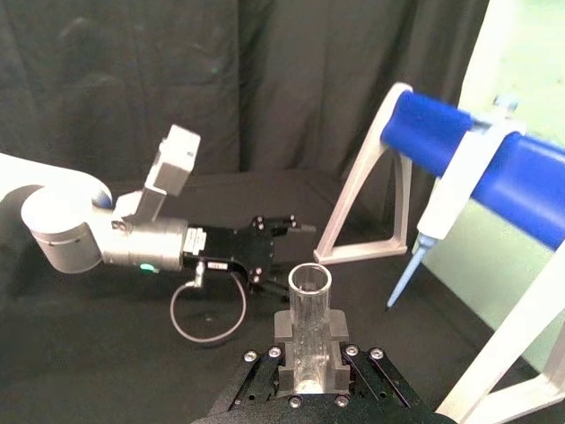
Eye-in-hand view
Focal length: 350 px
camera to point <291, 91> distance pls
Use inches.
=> approximately 29.8 inches
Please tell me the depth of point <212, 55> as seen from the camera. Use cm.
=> approximately 66.4 centimetres
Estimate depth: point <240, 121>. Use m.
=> approximately 0.766 metres
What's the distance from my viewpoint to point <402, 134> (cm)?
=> approximately 43.7 centimetres
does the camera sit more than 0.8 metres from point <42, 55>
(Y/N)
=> N
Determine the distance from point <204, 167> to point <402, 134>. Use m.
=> approximately 0.478 metres
